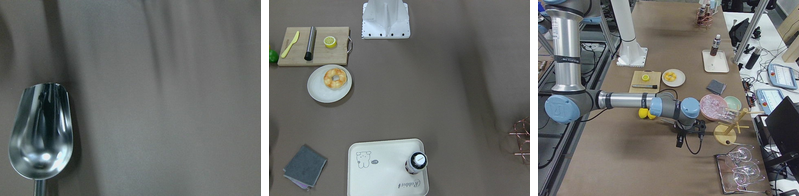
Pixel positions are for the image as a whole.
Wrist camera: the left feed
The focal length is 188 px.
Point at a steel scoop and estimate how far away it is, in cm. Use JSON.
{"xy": [40, 135], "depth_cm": 29.5}
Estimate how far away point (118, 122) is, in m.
0.33
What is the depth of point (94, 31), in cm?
31.4
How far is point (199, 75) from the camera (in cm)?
32.8
